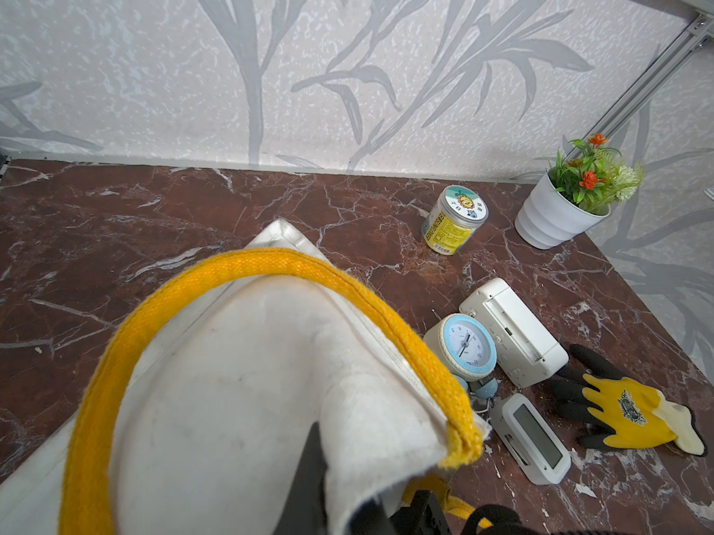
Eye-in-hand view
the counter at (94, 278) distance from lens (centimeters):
35
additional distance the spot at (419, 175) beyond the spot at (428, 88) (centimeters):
14
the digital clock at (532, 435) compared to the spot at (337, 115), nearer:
digital clock at (532, 435)
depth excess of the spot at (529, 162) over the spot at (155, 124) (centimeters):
36
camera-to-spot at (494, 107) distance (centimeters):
65
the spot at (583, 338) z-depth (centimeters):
56
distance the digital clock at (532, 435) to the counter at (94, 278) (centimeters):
57
